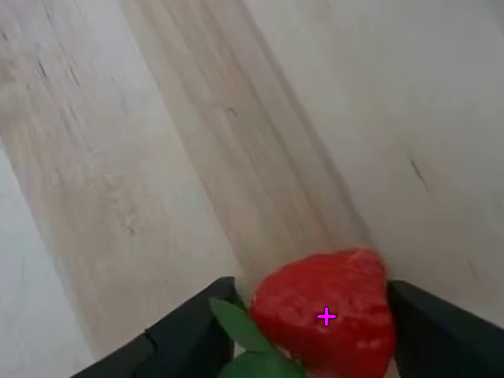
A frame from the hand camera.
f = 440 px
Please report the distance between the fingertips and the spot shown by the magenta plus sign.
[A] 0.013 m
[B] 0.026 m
[B] 0.026 m
